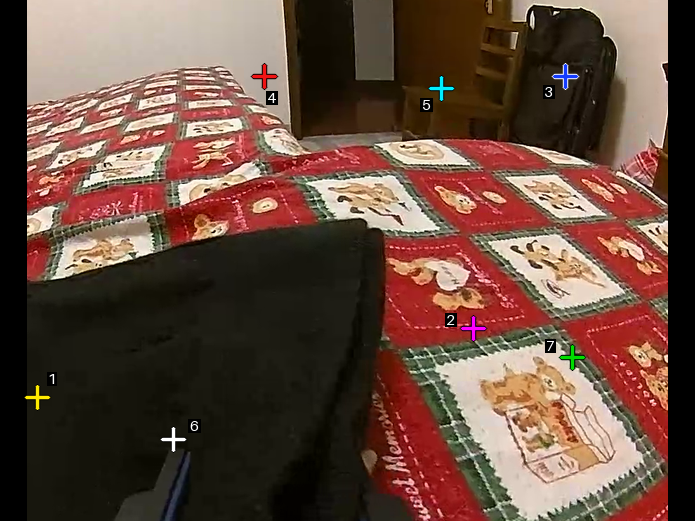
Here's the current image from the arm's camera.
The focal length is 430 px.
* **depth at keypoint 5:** 230 cm.
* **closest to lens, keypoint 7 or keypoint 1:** Keypoint 1.
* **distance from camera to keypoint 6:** 12 cm.
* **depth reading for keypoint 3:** 144 cm.
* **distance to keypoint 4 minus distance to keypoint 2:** 211 cm.
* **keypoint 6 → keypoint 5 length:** 250 cm.
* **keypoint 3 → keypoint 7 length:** 167 cm.
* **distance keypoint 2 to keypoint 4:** 243 cm.
